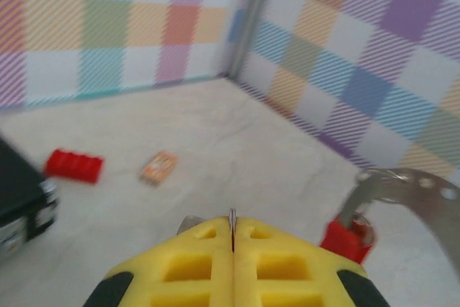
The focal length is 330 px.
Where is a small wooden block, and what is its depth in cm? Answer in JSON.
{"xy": [162, 165], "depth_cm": 46.3}
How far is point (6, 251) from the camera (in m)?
0.29
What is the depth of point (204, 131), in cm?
60.0
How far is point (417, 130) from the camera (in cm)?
65.4
